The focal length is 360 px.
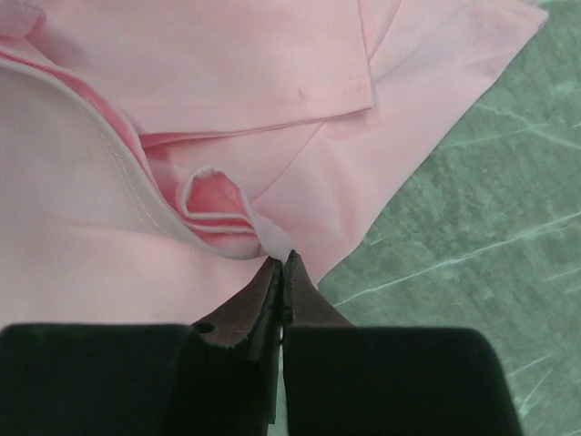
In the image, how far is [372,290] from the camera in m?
0.231

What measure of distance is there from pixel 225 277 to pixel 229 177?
2.34 inches

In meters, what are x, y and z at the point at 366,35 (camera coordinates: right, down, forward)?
(0.041, -0.098, 0.189)

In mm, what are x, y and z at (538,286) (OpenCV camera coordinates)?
(184, 51, 260)

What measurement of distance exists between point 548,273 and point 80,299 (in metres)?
0.310

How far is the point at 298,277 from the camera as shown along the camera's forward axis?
0.365 feet

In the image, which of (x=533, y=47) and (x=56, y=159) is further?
(x=533, y=47)

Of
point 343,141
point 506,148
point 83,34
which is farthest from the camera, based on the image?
point 506,148

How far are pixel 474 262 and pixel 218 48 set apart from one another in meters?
0.210

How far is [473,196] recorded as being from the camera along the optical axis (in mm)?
230

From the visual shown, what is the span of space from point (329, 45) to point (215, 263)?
13.3 centimetres

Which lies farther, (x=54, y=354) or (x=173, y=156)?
(x=173, y=156)

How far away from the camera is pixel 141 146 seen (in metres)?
0.172

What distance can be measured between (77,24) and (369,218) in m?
0.175

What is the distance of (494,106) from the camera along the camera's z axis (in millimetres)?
218

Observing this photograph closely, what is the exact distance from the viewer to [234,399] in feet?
0.184

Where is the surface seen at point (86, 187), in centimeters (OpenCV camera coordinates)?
(-10.0, -1.5, 17.6)

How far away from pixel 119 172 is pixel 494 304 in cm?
25.9

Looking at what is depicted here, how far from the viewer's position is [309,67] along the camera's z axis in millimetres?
188

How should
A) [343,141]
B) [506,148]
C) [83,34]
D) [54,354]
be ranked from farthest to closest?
1. [506,148]
2. [343,141]
3. [83,34]
4. [54,354]

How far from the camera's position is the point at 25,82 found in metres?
0.152

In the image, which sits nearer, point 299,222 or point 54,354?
point 54,354

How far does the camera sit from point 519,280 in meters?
0.255
